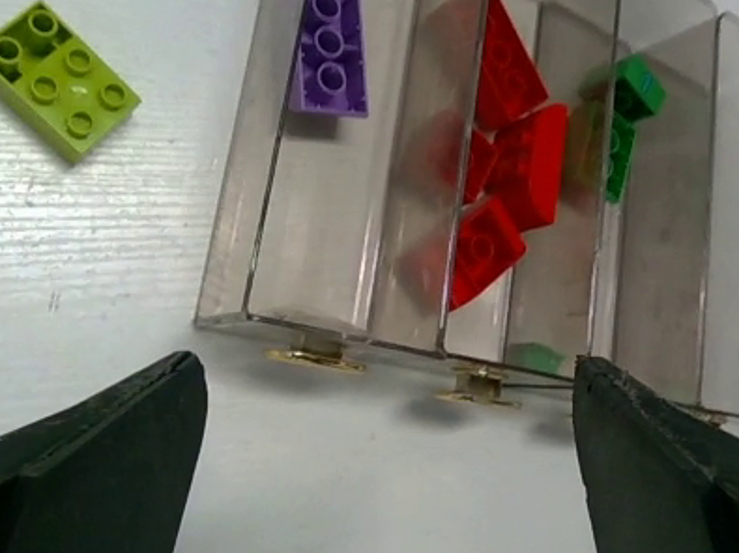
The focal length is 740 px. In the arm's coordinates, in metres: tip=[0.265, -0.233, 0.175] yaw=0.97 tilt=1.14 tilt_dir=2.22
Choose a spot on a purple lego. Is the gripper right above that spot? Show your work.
Purple lego: at (328, 68)
Going straight down, the gripper lands at: (159, 386)
Offset right in the image ≈ 0.055 m
Offset up in the image ≈ 0.134 m
Image right, in the arm's axes = (cos(yaw), sin(yaw)) = (cos(0.97), sin(0.97)) = (0.565, 0.825)
Image up, in the arm's axes = (-sin(yaw), cos(yaw)) = (-0.825, 0.565)
Move = offset right · image right + offset up · image up = 0.055 · (0.565, 0.825) + 0.134 · (-0.825, 0.565) = (-0.079, 0.121) m
Target = tip + move = (0.265, -0.233) + (-0.079, 0.121) = (0.186, -0.112) m
Length of the move = √((-0.079)² + 0.121²) = 0.145 m
Lined up (within 0.02 m)? 0.145 ≥ 0.02, so no
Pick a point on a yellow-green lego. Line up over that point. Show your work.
Yellow-green lego: at (55, 81)
Going straight down, the gripper lands at: (159, 386)
Offset right in the image ≈ -0.049 m
Offset up in the image ≈ 0.105 m
Image right, in the arm's axes = (cos(yaw), sin(yaw)) = (cos(0.97), sin(0.97)) = (0.565, 0.825)
Image up, in the arm's axes = (-sin(yaw), cos(yaw)) = (-0.825, 0.565)
Move = offset right · image right + offset up · image up = -0.049 · (0.565, 0.825) + 0.105 · (-0.825, 0.565) = (-0.114, 0.019) m
Target = tip + move = (0.265, -0.233) + (-0.114, 0.019) = (0.151, -0.214) m
Length of the move = √((-0.114)² + 0.019²) = 0.116 m
Already lined up (within 0.02 m)? 0.116 ≥ 0.02, so no
